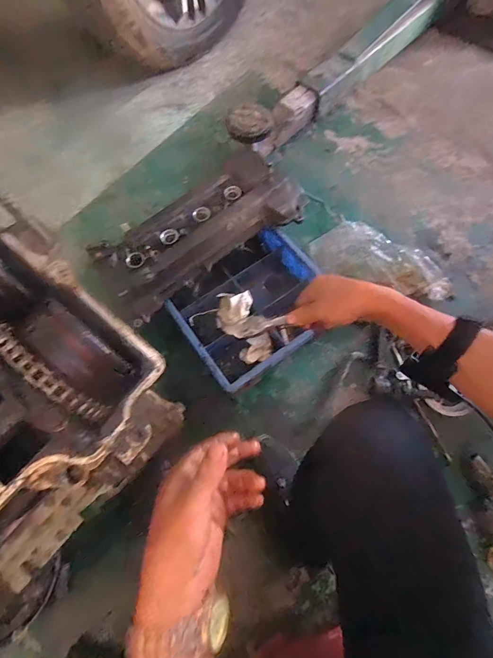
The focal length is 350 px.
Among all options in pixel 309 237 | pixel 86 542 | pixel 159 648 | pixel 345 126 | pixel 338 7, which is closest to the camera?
pixel 159 648

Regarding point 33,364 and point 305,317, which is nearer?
point 33,364

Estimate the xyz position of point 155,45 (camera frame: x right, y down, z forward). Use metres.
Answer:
(-0.271, -0.842, 1.038)

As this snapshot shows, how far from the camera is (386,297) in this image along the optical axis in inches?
15.19

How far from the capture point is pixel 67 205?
93.9cm

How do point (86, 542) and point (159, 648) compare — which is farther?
point (86, 542)

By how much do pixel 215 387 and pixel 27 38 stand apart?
3.854 ft

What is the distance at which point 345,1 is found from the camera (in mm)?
1270

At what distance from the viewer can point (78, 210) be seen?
936 millimetres

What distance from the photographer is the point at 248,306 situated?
0.748 metres

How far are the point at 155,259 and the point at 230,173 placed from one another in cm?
26.7

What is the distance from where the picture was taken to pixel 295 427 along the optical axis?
748mm

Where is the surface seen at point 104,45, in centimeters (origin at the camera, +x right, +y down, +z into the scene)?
(-42.3, -84.2, 103.8)

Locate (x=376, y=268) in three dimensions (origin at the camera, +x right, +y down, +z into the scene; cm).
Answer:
(30.8, -14.2, 82.4)

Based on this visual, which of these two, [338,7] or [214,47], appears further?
[338,7]

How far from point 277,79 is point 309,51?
12.9 centimetres

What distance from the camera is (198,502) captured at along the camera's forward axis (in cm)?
28.5

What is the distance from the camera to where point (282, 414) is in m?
0.755

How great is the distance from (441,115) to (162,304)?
38.27 inches

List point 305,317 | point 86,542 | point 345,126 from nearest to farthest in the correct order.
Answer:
point 305,317, point 86,542, point 345,126

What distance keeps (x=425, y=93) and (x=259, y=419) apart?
3.418 feet

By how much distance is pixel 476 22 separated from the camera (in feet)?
3.910

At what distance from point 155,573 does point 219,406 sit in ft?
1.607
